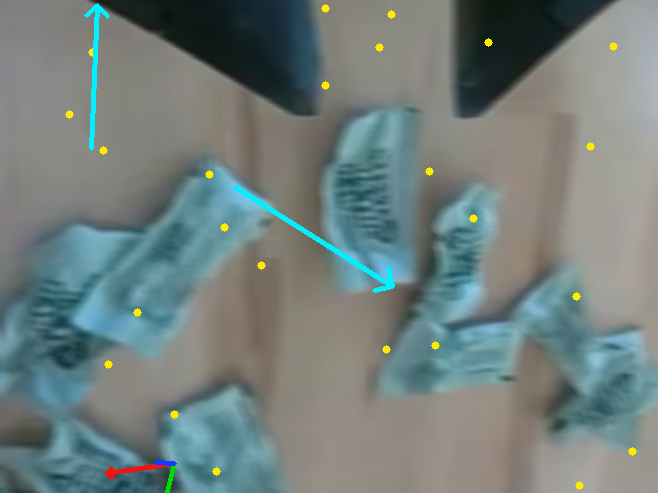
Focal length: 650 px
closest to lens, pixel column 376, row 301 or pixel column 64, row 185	pixel column 64, row 185
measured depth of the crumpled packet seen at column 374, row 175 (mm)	202
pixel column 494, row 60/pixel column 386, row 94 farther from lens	pixel column 386, row 94
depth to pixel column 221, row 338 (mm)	210
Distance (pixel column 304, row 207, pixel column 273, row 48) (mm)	120
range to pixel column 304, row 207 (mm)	204
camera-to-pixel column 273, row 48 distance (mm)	84
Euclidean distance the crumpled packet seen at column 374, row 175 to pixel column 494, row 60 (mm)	124
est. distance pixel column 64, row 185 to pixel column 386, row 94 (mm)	93
